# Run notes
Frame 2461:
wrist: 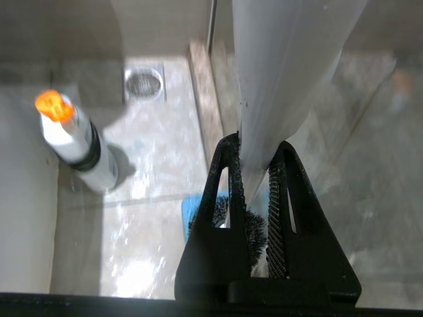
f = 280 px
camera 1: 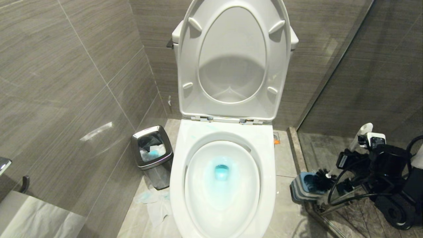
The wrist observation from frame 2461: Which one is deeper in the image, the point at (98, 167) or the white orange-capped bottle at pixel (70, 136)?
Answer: The point at (98, 167)
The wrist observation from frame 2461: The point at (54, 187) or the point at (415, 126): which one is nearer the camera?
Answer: The point at (54, 187)
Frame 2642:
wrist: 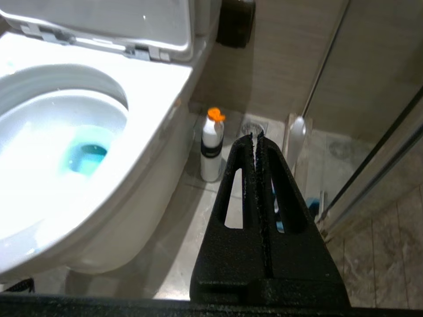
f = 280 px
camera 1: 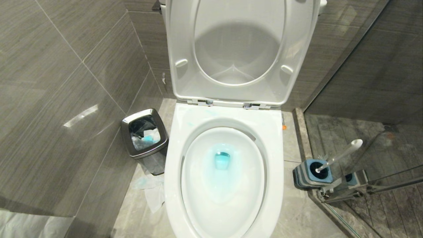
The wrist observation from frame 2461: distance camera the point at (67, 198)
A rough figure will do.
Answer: 58 centimeters
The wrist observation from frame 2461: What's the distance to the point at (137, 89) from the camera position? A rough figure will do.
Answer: 70 centimeters
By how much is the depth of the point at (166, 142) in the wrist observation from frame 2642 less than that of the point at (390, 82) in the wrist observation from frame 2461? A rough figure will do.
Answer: 19 centimeters
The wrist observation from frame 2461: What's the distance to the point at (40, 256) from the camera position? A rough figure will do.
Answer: 49 centimeters
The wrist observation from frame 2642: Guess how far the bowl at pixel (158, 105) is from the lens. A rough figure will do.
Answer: 51 centimeters
